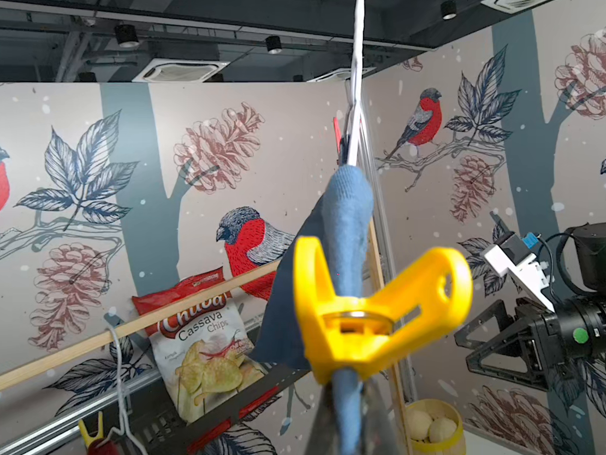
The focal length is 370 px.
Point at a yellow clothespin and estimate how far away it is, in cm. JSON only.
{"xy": [345, 326], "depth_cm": 8.0}
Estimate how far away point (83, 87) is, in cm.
66.6
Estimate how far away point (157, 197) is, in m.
0.74
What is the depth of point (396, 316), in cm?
7.9
